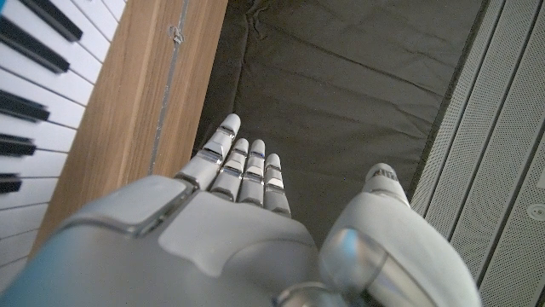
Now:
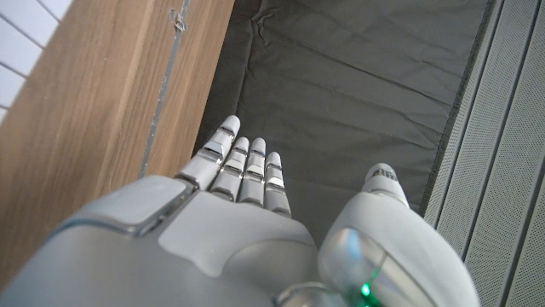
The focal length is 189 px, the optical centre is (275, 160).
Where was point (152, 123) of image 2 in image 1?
[158, 127]
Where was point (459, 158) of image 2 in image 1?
[452, 147]
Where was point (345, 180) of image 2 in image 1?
[337, 169]
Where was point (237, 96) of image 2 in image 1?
[234, 90]
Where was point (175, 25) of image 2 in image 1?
[174, 39]
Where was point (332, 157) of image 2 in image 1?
[325, 147]
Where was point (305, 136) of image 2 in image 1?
[300, 127]
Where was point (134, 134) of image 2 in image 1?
[143, 140]
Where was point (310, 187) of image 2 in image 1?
[304, 175]
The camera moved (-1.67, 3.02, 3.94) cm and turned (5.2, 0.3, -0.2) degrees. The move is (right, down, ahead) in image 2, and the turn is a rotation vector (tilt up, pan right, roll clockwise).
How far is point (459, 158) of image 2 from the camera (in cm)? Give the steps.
Match in image 1: (452, 147)
Lens distortion: small
Without the rotation = (452, 147) rotated by (-5.2, -0.3, 0.2) degrees = (450, 165)
Disparity in x = 450 - 459 = -9 px, too small to triangulate
Estimated depth ≈ 128.0 cm
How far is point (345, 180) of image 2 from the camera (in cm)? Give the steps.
Match in image 1: (337, 169)
Lens distortion: small
Without the rotation = (337, 169) rotated by (-5.2, -0.3, 0.2) degrees = (336, 187)
Disparity in x = 336 - 345 = -9 px, too small to triangulate
Estimated depth ≈ 66.6 cm
